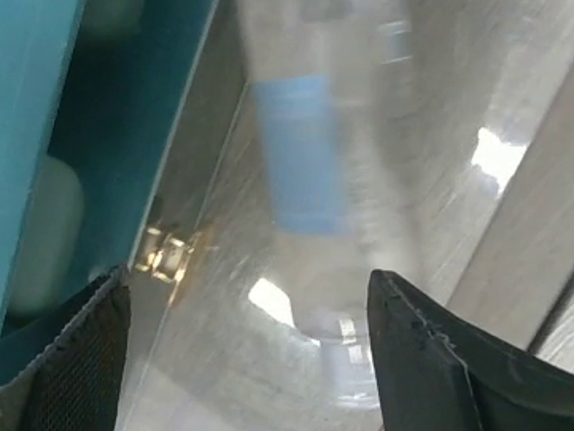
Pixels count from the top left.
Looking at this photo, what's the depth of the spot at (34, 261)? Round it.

22 cm.

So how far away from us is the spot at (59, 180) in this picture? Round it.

21 cm.

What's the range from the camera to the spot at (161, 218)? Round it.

26 cm.

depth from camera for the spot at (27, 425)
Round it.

8 cm.

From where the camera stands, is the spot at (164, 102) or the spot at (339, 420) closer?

The spot at (164, 102).

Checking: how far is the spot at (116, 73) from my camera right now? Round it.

20 cm.

